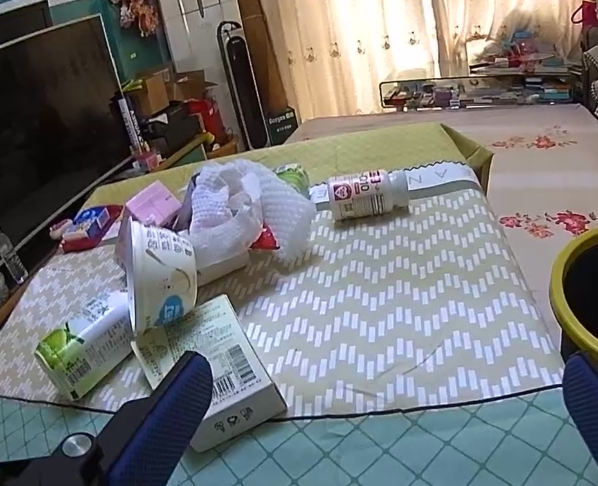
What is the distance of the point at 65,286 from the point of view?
19.85 inches

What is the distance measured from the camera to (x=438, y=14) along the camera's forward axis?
2.462 meters

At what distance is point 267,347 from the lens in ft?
1.074

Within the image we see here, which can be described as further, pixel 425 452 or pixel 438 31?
pixel 438 31

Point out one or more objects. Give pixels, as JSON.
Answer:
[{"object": "flat white box", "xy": [214, 363]}]

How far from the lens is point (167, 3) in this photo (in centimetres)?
234.0

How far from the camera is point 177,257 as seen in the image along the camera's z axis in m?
0.307

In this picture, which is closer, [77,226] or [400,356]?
[400,356]

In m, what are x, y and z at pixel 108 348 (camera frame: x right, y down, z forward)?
(-0.167, 0.088, 0.332)

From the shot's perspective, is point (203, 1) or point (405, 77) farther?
point (405, 77)

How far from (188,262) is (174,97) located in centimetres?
226.7

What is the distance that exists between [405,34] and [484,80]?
65.5cm

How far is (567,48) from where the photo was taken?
213.8 cm

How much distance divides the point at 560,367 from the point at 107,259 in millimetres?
525

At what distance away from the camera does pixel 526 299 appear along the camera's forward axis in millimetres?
291

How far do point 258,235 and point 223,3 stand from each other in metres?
2.600

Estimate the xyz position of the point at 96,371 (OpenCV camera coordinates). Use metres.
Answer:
(-0.178, 0.107, 0.324)

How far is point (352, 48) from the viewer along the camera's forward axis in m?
2.708
